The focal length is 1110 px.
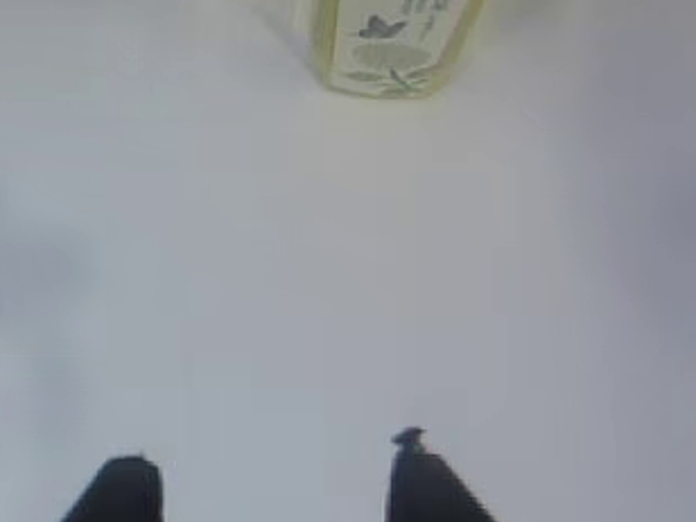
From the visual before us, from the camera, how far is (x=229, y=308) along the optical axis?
1.450 feet

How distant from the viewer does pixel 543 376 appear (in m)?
0.446

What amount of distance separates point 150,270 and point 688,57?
24.1cm

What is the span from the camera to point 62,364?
43.2 centimetres

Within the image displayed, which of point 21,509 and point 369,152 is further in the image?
point 369,152

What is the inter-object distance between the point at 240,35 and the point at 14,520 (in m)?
0.217

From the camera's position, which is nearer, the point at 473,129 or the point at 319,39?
the point at 319,39

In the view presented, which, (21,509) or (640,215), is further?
(640,215)

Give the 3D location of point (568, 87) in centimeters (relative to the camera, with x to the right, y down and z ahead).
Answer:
(9.1, -7.3, 47.3)

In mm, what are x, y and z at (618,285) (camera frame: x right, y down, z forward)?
(107, 10, 456)

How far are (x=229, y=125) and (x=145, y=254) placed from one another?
0.064 meters

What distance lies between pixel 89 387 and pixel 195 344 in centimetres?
4.5

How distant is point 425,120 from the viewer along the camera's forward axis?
46.5cm

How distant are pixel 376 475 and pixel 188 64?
0.186 metres

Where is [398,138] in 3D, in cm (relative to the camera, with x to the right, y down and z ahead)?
(2.1, -5.1, 46.3)

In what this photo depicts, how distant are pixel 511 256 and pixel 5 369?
20.7 cm

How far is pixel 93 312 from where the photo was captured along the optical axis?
0.437 meters

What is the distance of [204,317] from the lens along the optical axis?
0.440 m

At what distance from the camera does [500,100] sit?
0.470m

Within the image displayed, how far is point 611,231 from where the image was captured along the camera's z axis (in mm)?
461

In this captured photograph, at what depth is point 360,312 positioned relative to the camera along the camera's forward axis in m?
0.446
